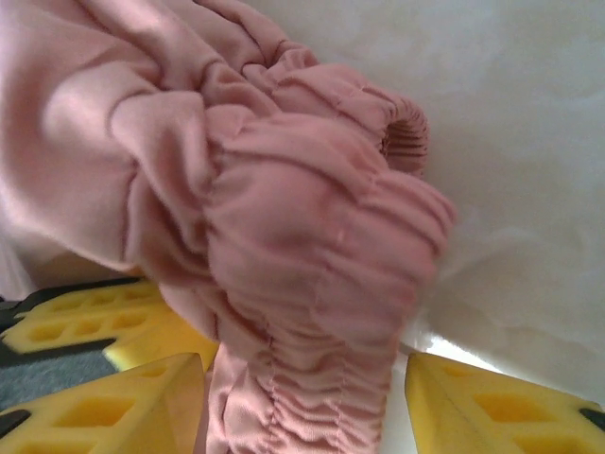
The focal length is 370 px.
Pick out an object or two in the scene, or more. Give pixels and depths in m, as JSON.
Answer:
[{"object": "gathered waistband", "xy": [321, 246], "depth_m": 0.072}]

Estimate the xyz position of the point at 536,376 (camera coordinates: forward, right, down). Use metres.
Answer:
(0.093, 0.059, 0.037)

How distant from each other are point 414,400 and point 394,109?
6.7cm

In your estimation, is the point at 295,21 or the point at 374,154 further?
the point at 295,21

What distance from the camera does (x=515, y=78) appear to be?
81mm

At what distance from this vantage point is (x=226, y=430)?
0.10 meters

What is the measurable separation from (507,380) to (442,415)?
1.5 centimetres

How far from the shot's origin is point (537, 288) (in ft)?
0.29

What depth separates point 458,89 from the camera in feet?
0.29

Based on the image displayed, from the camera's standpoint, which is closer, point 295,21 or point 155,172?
point 155,172

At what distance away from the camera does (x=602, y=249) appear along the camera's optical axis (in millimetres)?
80

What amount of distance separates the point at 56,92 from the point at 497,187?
103mm

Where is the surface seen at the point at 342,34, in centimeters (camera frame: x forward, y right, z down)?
(9.9, 1.1, -5.2)

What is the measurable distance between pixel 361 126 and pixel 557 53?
4.3cm

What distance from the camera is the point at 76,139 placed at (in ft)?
0.26

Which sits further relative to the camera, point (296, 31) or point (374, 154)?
point (296, 31)

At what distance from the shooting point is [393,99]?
0.265 feet

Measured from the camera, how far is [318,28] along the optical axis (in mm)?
102
